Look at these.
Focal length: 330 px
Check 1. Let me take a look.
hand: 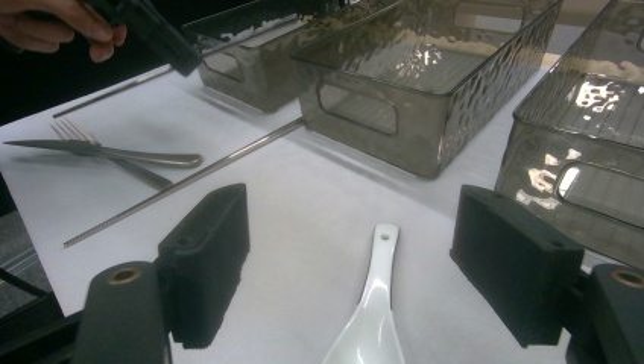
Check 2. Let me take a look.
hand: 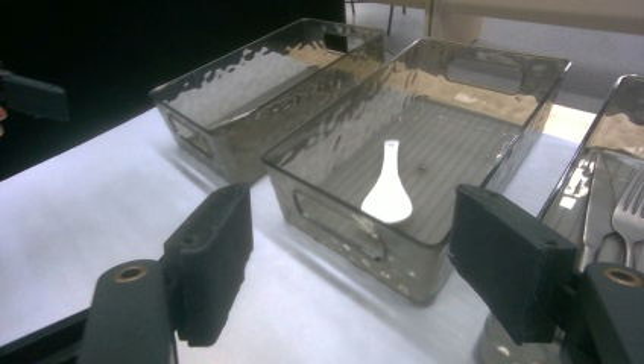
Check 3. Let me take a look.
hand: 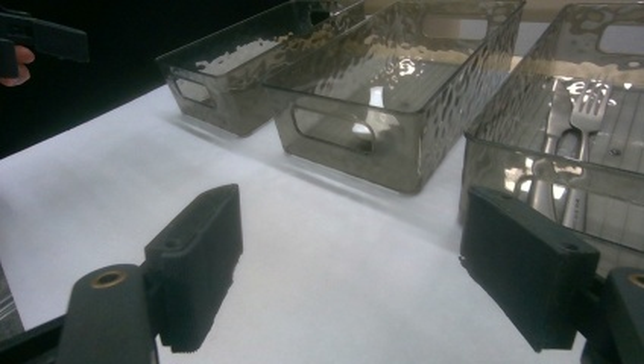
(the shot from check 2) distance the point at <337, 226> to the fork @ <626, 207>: 240 mm
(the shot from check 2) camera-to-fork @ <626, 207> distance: 270 mm
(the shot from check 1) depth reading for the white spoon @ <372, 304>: 188 mm
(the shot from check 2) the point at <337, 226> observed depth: 250 mm
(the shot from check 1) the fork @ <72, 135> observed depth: 384 mm
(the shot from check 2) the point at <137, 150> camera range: 432 mm
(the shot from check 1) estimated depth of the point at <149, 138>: 365 mm
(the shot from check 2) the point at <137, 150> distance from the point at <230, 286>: 423 mm
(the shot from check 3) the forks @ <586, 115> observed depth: 300 mm
